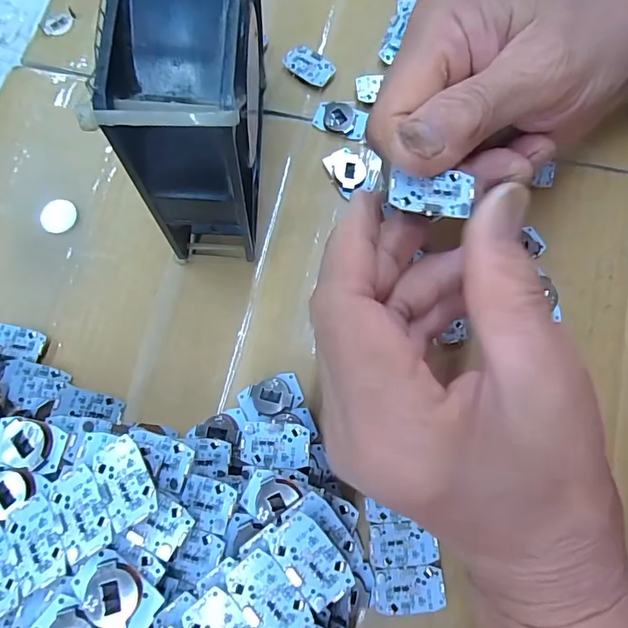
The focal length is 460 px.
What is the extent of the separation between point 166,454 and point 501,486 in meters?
0.12

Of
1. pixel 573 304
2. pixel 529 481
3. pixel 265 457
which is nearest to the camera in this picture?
pixel 529 481

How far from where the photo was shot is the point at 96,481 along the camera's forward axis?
0.16 m

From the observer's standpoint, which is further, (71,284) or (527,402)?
(71,284)

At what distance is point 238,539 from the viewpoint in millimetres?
169

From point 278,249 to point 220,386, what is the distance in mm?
77

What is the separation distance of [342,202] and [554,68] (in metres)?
0.12

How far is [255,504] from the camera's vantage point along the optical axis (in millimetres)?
173

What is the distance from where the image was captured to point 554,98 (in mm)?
158

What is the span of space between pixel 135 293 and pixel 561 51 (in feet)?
0.69

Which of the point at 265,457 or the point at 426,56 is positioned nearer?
the point at 426,56

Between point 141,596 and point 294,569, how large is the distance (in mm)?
53

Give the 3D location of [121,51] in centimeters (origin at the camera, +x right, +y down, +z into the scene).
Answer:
(-5.9, -8.0, 13.9)

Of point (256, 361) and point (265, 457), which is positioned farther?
point (256, 361)

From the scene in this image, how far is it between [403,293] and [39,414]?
0.566 ft

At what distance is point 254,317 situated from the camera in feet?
0.77

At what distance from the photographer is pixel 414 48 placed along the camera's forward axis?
0.17m

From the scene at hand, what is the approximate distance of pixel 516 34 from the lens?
16.0 cm

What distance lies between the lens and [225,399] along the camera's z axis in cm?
22.3

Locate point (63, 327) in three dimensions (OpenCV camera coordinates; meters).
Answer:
(-0.131, 0.007, 0.238)

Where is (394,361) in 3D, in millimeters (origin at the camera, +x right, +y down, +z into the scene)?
(22, 13, 124)

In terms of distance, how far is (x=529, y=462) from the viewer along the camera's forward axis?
122 millimetres

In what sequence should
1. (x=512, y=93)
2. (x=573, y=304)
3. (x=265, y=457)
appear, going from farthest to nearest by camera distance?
(x=573, y=304), (x=265, y=457), (x=512, y=93)
